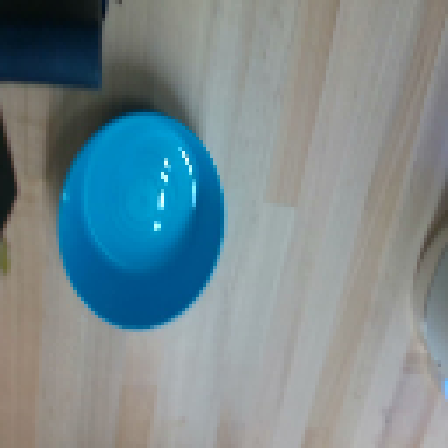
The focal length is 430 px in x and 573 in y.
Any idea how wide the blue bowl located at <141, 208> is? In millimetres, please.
Around 125 millimetres across.
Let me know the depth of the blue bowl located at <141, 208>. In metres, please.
Maybe 0.364 metres.
